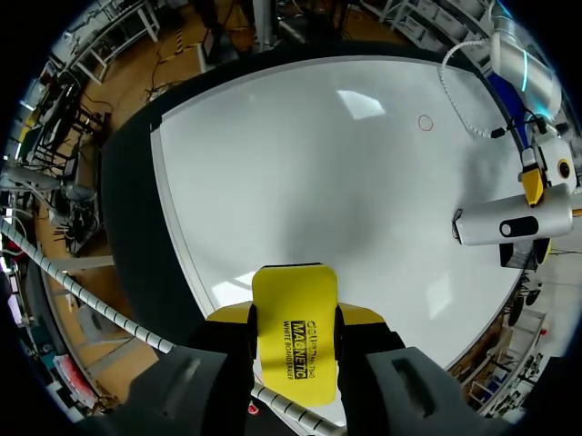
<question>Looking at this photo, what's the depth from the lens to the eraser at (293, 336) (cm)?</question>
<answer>8.9 centimetres</answer>
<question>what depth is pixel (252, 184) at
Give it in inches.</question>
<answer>7.8 inches</answer>
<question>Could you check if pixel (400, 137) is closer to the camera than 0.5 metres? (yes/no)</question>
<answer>yes</answer>
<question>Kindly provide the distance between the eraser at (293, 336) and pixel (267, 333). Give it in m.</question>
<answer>0.014 metres</answer>
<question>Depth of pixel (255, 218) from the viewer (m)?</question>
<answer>0.195 metres</answer>
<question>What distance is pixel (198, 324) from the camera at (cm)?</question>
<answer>18.3 centimetres</answer>
